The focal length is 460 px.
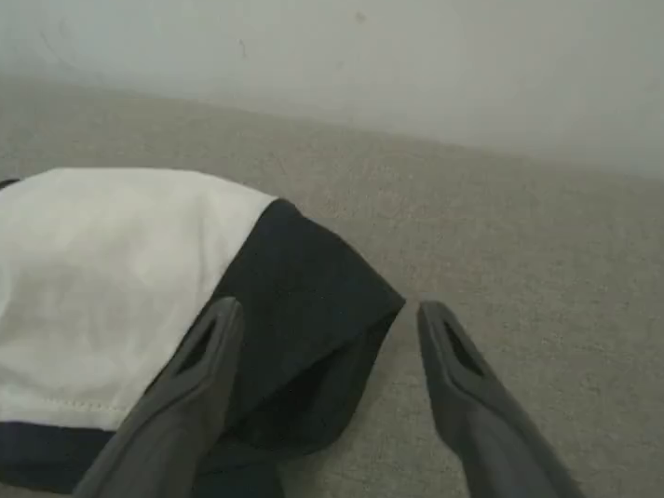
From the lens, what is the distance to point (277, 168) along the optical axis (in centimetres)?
34.9

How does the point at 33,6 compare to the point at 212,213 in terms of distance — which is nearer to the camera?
the point at 212,213

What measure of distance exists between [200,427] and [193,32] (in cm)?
48.7

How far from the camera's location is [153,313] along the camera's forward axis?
0.552ft

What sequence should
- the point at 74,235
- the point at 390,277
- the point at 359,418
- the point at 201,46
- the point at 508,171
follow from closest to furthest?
the point at 74,235 → the point at 359,418 → the point at 390,277 → the point at 508,171 → the point at 201,46

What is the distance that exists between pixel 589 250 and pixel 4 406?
0.319m

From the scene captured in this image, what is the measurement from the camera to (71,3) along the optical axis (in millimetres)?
488

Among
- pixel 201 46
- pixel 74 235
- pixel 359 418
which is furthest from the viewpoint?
pixel 201 46

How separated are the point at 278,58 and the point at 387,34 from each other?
0.378 feet

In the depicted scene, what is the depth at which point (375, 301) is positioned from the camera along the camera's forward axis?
20.4 cm

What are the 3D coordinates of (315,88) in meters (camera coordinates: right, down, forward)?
(-0.019, -0.167, 0.483)

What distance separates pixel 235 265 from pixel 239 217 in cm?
2.4

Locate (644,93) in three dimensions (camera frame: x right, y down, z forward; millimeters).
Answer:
(268, -134, 394)

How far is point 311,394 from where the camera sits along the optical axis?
0.200 metres

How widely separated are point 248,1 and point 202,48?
0.079 m

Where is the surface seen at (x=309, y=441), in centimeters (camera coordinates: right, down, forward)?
(-1.0, 8.1, 19.1)

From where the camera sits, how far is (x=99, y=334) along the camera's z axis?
0.543 ft

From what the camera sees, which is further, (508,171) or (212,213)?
(508,171)

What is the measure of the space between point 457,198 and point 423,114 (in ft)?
0.561

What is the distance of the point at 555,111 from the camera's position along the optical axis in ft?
1.405

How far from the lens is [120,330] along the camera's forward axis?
0.545 feet

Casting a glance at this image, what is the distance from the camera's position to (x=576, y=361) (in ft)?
0.789
